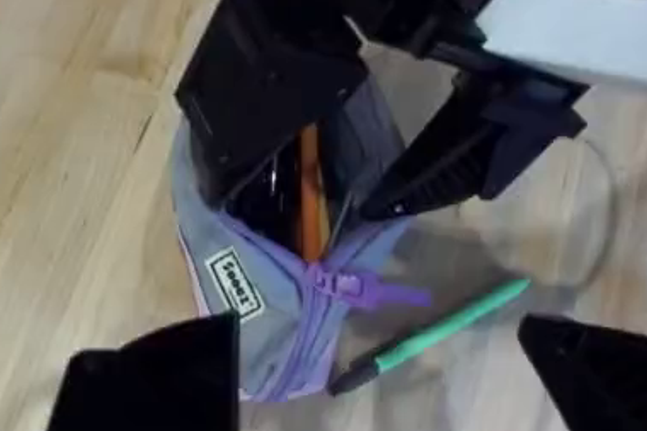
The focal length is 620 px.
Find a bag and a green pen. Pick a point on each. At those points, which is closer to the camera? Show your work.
Bag: pixel (293, 297), depth ~ 29.8 cm
Green pen: pixel (377, 363), depth ~ 36.7 cm
Depths: 29.8 < 36.7
Closer to the camera: bag
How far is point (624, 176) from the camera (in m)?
0.416
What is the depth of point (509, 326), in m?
0.387
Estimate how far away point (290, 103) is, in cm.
20.8
